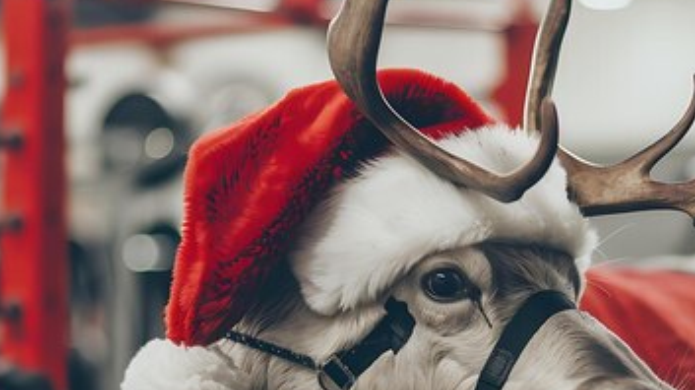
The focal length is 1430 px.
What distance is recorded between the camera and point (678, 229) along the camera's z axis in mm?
6157

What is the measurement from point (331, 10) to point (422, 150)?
209 cm

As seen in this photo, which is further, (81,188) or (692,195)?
(81,188)

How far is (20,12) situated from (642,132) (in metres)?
4.31

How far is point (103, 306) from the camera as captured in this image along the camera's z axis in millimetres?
6040

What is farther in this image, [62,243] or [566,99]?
[566,99]

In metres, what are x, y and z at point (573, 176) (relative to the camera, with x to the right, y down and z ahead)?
(0.22, -0.02, 1.36)

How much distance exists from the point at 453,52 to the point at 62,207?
13.5 ft

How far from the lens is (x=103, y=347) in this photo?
5.36 metres

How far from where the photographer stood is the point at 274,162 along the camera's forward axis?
4.22ft

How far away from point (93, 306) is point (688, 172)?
8.30 feet

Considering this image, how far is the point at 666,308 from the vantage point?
1.70 metres

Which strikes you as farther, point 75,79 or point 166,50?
point 166,50

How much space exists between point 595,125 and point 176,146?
2115mm

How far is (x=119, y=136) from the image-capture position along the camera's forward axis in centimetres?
544

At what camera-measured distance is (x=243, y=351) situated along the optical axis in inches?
52.2

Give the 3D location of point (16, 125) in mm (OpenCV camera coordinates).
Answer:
(-562, -118, 2467)

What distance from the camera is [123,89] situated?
5.88 metres

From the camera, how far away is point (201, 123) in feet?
18.2

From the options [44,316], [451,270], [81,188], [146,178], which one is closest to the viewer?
[451,270]

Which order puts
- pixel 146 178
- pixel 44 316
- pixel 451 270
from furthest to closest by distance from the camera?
1. pixel 146 178
2. pixel 44 316
3. pixel 451 270

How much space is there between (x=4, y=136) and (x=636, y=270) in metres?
1.11

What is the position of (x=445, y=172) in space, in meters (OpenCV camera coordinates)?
(0.09, -0.02, 1.26)
